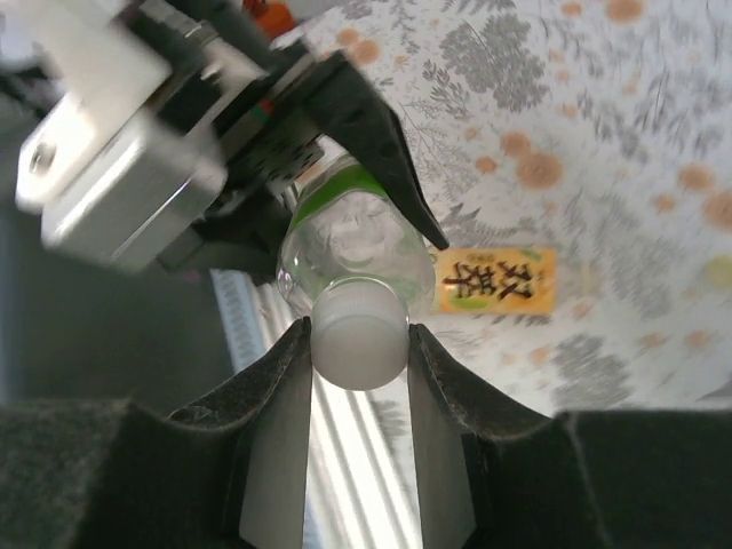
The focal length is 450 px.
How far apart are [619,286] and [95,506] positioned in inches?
18.22

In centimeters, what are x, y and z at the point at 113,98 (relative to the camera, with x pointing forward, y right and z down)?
(10.2, -5.8, -4.0)

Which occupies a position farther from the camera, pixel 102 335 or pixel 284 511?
pixel 102 335

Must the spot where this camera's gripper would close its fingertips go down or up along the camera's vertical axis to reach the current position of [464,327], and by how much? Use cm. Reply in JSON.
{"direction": "down", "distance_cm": 3.6}

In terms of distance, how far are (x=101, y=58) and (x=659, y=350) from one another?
449 millimetres

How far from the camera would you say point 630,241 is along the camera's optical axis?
42.8cm

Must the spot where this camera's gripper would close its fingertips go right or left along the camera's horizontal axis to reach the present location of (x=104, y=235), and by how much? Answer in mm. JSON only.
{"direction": "left", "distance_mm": 67}

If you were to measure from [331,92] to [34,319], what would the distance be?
0.643 meters

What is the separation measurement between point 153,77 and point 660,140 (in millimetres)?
496

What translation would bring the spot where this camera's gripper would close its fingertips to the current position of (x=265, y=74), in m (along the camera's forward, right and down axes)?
(0.013, -0.035, -0.091)

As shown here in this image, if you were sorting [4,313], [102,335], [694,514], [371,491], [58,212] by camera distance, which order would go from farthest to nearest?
[4,313]
[102,335]
[371,491]
[58,212]
[694,514]

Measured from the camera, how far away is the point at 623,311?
0.412 meters

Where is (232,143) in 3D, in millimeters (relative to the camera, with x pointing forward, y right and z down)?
(179, -54, -52)

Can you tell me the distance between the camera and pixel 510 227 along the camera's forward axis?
0.465 m

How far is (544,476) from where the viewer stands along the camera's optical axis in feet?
0.146

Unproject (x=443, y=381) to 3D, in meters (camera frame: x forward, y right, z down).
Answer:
(0.094, 0.016, 0.023)

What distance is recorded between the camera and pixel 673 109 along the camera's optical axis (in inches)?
17.90

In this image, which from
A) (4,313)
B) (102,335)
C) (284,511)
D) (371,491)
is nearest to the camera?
(284,511)

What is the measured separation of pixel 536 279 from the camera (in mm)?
383

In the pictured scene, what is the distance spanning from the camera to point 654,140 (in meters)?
0.451

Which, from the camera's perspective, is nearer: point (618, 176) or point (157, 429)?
point (157, 429)

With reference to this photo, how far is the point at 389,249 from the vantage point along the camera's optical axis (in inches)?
6.96

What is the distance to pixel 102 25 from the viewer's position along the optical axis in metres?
0.096

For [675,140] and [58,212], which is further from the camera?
[675,140]

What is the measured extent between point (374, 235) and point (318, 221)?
23 millimetres

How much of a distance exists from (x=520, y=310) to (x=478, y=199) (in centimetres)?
14.2

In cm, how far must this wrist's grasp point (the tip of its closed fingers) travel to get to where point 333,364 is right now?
1.7
